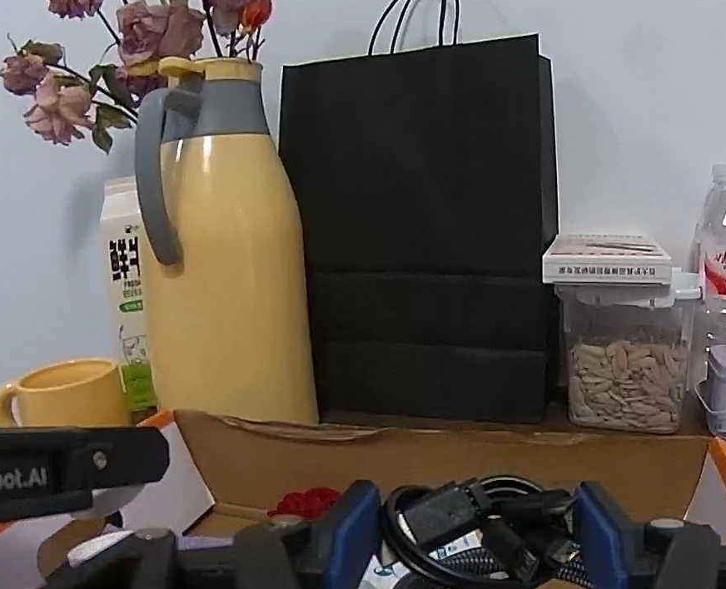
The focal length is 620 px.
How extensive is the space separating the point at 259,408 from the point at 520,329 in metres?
0.220

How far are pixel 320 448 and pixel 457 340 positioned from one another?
210 mm

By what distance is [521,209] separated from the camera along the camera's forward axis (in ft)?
1.585

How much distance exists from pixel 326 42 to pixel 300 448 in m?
0.472

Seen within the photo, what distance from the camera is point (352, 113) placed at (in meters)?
0.548

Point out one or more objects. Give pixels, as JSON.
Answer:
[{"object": "coiled black cable", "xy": [477, 527]}]

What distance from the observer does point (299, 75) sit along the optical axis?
0.567 m

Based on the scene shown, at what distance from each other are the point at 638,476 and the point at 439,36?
1.576 feet

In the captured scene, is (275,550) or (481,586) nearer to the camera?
(275,550)

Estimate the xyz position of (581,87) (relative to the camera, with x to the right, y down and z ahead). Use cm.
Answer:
(20.5, -20.6, 55.3)

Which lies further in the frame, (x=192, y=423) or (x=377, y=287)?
(x=377, y=287)

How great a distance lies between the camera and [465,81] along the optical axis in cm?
49.1

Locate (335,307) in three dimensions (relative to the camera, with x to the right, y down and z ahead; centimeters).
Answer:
(-2.6, 1.2, 57.1)

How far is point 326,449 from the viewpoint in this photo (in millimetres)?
347

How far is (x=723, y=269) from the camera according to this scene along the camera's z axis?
47.9 centimetres

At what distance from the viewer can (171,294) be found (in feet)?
1.494

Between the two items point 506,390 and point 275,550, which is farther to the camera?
point 506,390

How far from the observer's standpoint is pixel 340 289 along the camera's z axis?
1.858ft
